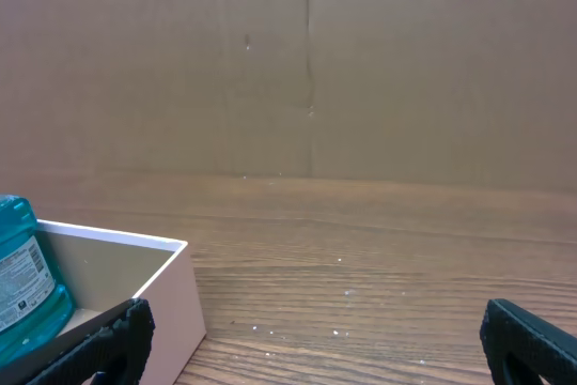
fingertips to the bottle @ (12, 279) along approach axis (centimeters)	15
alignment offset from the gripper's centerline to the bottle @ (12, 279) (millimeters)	left by 242, then down by 108
